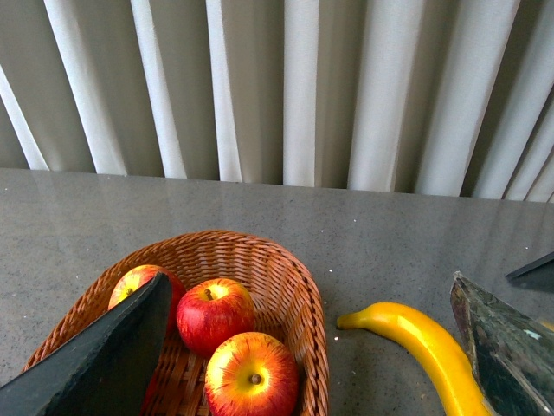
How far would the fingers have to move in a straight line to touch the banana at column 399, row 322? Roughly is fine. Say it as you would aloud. twelve inches
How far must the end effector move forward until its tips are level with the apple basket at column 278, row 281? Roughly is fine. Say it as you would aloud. nine inches
